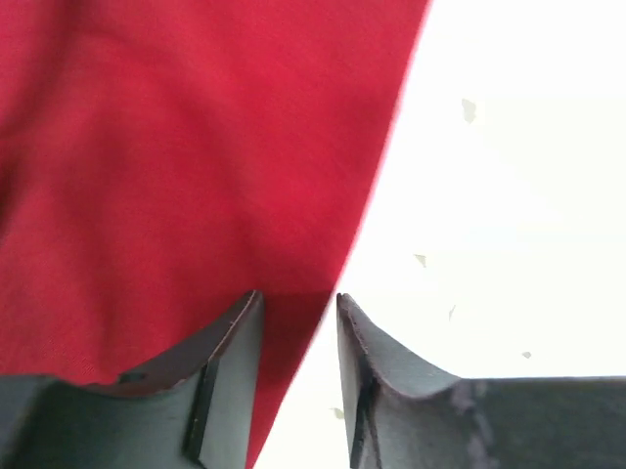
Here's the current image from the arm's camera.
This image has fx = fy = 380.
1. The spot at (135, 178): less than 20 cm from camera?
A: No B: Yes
B
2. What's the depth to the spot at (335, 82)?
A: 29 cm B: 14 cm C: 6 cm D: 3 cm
B
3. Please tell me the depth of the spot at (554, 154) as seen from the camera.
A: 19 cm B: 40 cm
A
